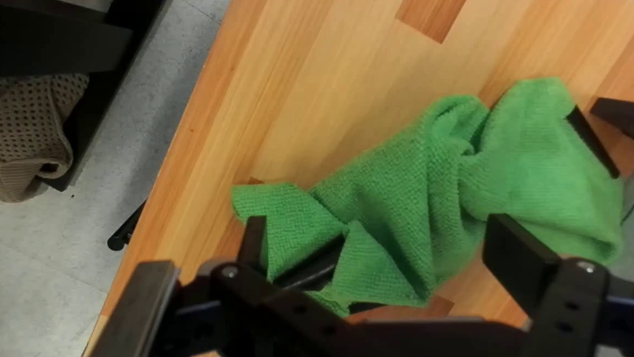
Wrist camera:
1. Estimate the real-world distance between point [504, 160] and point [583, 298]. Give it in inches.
5.7 inches
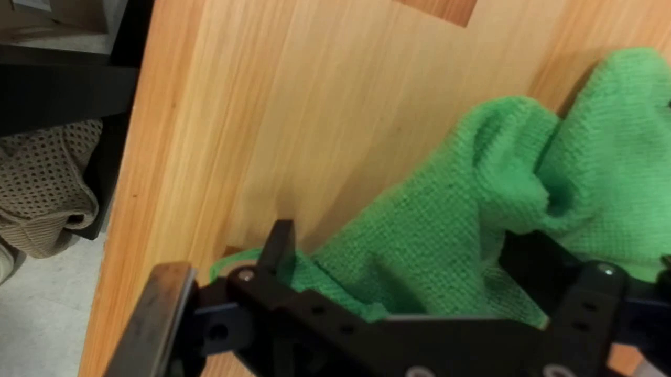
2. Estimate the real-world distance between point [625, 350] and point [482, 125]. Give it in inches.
5.1 inches
